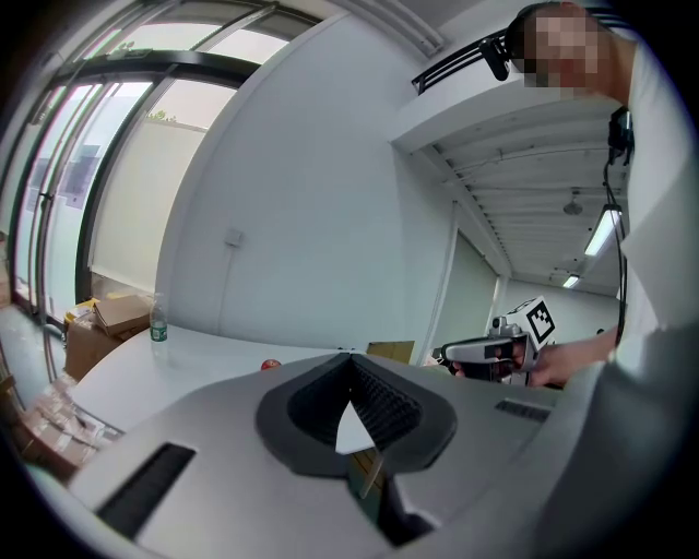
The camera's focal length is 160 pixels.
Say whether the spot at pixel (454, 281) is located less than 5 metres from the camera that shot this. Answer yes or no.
Yes
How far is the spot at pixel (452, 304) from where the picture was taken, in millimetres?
The spot at pixel (452, 304) lies at roughly 2387 millimetres from the camera.
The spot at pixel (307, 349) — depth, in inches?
The spot at pixel (307, 349) lies at roughly 31.7 inches from the camera.
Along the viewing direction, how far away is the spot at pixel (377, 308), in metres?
The spot at pixel (377, 308) lies at roughly 1.225 metres from the camera.
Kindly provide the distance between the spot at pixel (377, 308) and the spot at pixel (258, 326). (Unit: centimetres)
Measured point to point, the spot at pixel (377, 308) and the spot at pixel (258, 326) are 81.9 centimetres apart.
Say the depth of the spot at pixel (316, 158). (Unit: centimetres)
Measured from the camera, the spot at pixel (316, 158) is 85.3 centimetres away.
